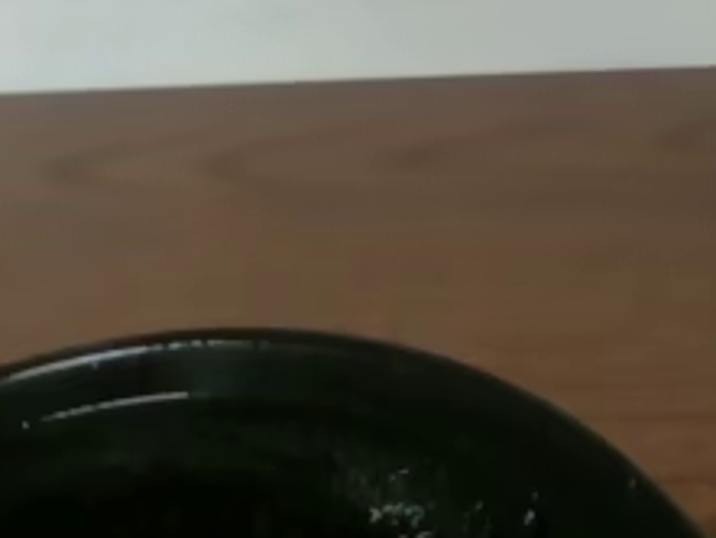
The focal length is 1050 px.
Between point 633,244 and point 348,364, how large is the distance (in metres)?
0.15

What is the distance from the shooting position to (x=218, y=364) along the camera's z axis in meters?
0.39

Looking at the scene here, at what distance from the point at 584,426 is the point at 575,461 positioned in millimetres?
14

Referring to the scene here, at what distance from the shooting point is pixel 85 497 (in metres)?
0.36

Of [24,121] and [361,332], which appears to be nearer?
[361,332]

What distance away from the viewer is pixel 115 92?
2.199ft

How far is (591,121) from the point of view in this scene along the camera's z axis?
545mm

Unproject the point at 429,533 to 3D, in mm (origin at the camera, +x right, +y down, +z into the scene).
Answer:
(23, 80, 321)

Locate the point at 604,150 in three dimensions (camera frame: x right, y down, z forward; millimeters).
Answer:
(125, -60, 519)

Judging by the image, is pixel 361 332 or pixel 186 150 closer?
pixel 361 332

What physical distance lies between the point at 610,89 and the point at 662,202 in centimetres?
12.9

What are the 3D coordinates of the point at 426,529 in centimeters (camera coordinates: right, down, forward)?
(2.2, 7.9, 32.3)

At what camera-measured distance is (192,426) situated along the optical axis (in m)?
0.38

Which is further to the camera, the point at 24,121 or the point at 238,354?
the point at 24,121

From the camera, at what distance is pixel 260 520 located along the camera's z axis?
338 millimetres

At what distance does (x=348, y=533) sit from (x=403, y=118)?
0.994 ft

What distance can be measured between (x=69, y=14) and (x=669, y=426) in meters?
0.46

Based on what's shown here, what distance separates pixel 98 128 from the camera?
0.63 meters

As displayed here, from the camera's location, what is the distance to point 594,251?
1.457ft

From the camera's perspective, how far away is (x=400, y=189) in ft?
1.69

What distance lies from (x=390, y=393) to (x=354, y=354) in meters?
0.02
